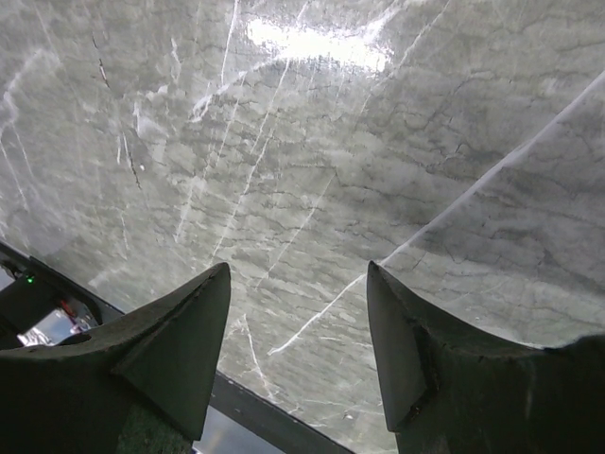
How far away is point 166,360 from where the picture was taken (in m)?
0.08

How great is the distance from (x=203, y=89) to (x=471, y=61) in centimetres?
10.9

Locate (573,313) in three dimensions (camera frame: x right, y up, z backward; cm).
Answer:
(10.1, -3.4, -14.0)

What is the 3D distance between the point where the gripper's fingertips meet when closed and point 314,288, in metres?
0.07

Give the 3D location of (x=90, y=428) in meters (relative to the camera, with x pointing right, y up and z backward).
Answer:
(-0.036, -0.033, -0.060)

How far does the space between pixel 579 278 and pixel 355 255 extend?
0.09 meters

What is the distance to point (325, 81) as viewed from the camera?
0.433 ft

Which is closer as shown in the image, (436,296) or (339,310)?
(436,296)

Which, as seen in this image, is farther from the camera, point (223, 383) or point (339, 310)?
point (223, 383)

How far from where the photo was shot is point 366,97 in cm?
12.8

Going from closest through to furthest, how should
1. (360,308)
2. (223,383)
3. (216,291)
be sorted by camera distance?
1. (216,291)
2. (360,308)
3. (223,383)

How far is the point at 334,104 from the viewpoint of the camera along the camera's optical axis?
13.6 centimetres

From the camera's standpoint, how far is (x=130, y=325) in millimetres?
85

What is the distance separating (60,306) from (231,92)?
50.0 centimetres

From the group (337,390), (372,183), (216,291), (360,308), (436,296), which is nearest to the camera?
(216,291)

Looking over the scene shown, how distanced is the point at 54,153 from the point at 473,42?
287 mm

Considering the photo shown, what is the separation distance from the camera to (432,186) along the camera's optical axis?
137 mm

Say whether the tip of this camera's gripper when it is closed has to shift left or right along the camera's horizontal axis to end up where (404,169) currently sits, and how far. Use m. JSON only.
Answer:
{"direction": "right", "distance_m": 0.040}

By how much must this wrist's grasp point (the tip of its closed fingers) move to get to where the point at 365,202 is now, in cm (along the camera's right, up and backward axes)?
(2.9, 2.8, -0.8)

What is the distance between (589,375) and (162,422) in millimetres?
81

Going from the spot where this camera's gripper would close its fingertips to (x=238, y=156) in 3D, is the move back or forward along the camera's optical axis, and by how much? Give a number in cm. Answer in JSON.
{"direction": "forward", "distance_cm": 2.7}

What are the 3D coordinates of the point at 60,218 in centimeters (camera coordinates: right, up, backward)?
(-23.6, 0.6, -34.7)

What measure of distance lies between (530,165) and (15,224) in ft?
1.72

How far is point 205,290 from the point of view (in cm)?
11.3

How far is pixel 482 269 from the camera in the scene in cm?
14.9

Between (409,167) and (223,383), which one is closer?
(409,167)

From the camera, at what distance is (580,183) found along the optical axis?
4.39 inches
